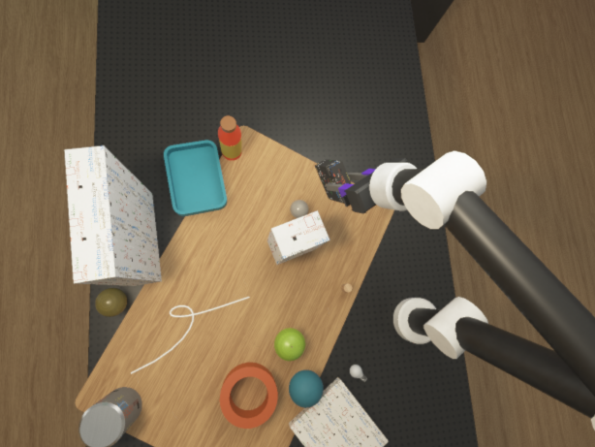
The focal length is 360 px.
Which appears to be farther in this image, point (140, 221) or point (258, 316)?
point (258, 316)

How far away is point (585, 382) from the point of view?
39.8 centimetres

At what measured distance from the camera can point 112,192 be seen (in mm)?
545

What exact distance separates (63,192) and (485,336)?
1.640m

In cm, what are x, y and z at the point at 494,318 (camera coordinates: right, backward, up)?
(92.4, -168.2, -44.5)

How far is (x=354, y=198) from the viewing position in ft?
1.919

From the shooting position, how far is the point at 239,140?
75.7 centimetres

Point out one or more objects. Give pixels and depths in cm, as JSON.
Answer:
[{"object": "box", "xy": [109, 221], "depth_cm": 51.6}, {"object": "ball", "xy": [298, 208], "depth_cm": 79.7}]

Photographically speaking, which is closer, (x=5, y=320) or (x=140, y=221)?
(x=140, y=221)

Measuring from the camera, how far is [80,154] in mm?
528

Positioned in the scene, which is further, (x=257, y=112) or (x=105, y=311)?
(x=257, y=112)

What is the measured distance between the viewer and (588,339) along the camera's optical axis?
0.387 metres

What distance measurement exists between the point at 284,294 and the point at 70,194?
456 millimetres

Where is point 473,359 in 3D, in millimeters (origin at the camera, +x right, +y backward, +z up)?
(800, -1633, -617)

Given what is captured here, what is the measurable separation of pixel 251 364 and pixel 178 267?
25.7cm

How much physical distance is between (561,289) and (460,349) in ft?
0.832

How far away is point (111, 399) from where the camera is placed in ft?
2.096

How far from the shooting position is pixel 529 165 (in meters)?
1.858
